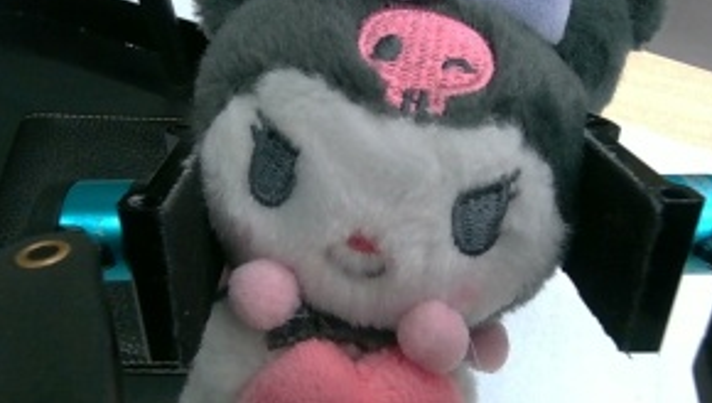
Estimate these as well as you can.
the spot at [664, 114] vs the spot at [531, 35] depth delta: 7.0 inches
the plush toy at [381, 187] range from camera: 3.3 inches
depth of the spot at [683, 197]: 3.2 inches
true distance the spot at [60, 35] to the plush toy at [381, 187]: 8.4 inches
